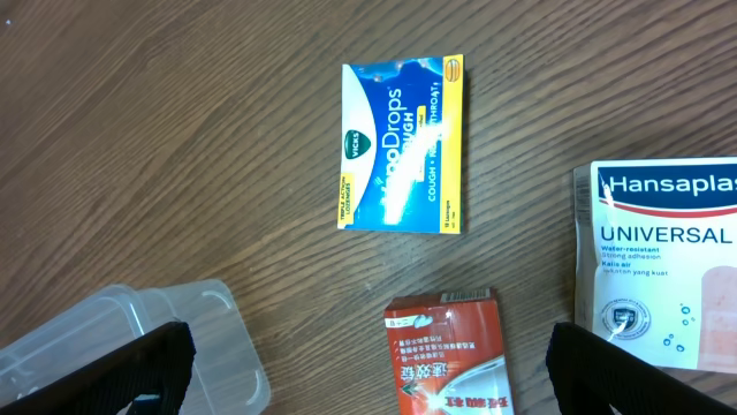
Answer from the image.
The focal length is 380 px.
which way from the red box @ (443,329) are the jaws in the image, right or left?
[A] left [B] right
[A] left
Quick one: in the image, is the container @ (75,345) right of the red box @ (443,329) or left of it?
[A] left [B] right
[A] left
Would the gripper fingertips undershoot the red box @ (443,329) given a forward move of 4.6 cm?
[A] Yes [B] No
[A] Yes
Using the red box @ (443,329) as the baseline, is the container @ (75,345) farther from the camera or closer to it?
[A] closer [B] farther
[B] farther
